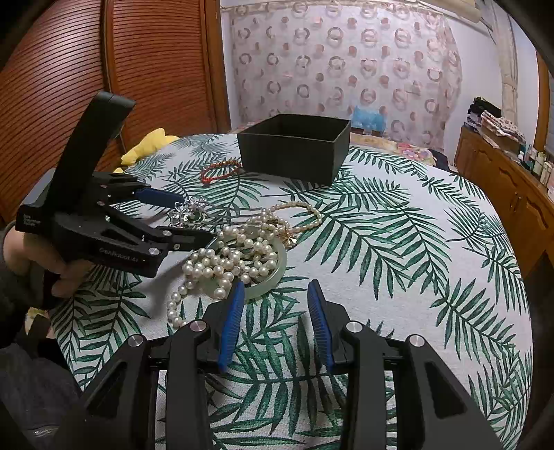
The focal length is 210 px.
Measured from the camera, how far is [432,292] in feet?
0.43

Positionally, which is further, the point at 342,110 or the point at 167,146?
the point at 342,110

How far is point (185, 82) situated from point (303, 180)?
1.22 meters

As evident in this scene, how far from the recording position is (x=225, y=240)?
0.17 m

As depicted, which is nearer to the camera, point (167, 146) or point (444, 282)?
point (444, 282)

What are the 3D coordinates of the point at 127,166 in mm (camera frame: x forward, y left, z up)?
(605, 534, 240)

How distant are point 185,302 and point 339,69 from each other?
217.9cm

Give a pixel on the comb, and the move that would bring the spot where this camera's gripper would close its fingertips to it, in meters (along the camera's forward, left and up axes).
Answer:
(190, 211), offset (0.083, 0.091, 0.059)

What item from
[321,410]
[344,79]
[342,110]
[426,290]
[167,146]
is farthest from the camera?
[342,110]

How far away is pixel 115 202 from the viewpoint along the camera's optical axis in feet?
0.53

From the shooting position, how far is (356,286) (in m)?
0.15

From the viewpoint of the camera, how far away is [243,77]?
185.1cm

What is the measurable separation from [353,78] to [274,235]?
6.860 ft

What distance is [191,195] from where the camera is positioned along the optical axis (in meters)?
0.26

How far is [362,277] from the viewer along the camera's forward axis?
0.15m

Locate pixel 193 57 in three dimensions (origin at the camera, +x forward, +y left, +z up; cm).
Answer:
(91.0, 50.9, 108.4)

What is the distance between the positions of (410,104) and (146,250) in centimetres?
219.8

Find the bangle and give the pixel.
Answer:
(274, 273)

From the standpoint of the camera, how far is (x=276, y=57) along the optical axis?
1595 mm
